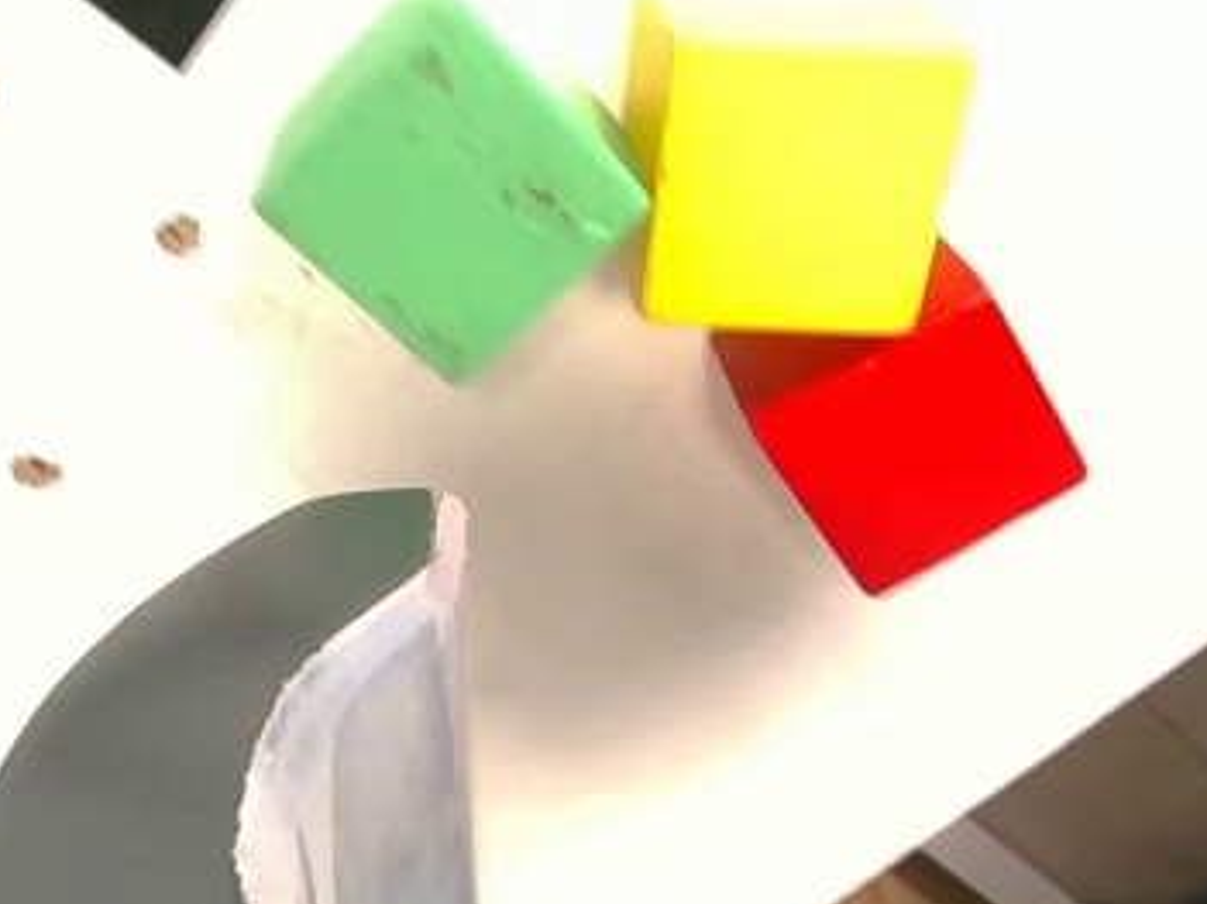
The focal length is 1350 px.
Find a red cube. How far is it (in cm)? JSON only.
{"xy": [923, 438], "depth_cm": 21.0}
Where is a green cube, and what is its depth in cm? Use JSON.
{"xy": [435, 180], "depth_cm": 18.4}
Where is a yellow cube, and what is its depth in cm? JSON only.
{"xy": [792, 139], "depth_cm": 18.1}
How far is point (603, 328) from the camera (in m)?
0.240
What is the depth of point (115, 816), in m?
0.082
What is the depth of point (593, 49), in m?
0.212
